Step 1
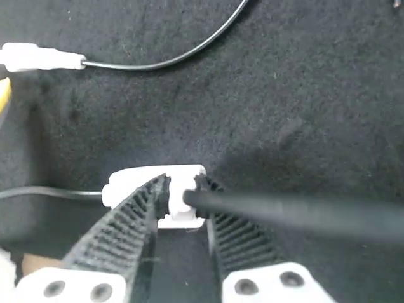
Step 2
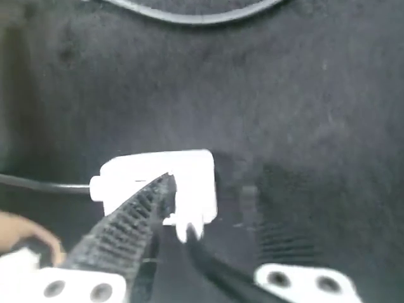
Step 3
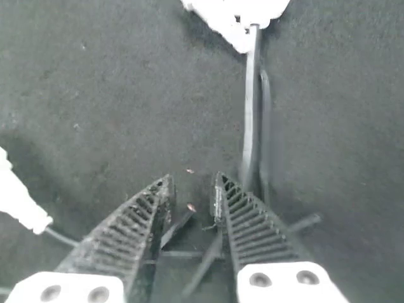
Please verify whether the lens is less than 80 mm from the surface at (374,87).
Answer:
no
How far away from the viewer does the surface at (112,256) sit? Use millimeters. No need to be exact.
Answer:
about 87 mm
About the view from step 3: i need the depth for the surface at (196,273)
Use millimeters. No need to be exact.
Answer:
about 142 mm
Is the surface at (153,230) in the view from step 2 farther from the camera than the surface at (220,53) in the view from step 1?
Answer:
no
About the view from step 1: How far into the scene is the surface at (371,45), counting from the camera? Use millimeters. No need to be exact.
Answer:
about 129 mm
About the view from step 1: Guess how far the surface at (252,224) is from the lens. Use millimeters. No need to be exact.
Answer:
about 100 mm
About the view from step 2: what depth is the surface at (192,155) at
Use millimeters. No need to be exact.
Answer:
about 130 mm
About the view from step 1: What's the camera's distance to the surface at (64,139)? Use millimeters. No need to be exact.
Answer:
about 169 mm
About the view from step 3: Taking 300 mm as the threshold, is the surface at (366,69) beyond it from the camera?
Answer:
no
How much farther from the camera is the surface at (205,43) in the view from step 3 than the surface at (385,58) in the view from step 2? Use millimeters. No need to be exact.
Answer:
29 mm
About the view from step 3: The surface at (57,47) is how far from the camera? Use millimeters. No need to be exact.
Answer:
about 142 mm
